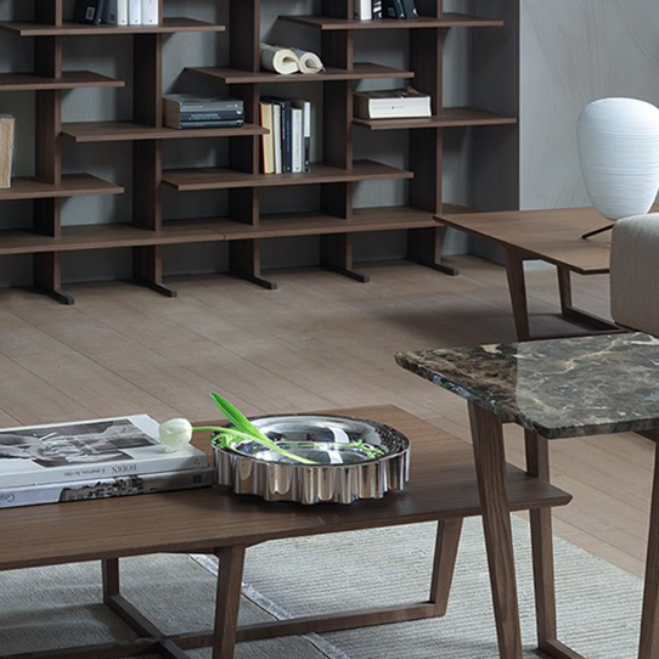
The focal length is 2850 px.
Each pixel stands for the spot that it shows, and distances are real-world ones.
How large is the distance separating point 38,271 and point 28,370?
182cm

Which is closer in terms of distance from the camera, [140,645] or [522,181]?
[140,645]

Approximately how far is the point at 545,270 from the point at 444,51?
899mm

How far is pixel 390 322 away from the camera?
8.93 metres

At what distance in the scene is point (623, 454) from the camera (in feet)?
22.2

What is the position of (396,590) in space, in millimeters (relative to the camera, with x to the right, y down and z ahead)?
(122, 471, 5143)

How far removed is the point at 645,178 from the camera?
8.06 m

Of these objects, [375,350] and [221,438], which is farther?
[375,350]

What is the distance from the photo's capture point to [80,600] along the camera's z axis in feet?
16.5

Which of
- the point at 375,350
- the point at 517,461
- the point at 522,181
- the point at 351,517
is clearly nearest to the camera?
the point at 351,517

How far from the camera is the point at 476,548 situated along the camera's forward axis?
555 cm

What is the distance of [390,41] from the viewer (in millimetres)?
10438

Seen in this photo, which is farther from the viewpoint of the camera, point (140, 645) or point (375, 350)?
point (375, 350)

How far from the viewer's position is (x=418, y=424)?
5030 millimetres

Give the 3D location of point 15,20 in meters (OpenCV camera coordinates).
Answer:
(-1.04, -1.02, 9.41)

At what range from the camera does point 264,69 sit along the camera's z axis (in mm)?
9743

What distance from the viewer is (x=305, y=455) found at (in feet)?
14.4

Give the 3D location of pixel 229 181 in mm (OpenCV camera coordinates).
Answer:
(-336, -494, 9532)

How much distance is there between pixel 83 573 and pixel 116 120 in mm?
4677

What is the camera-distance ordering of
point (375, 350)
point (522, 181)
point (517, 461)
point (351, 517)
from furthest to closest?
point (522, 181) → point (375, 350) → point (517, 461) → point (351, 517)

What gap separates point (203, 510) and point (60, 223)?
5.37 meters

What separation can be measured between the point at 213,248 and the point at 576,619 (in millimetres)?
5337

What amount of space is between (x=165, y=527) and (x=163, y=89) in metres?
5.92
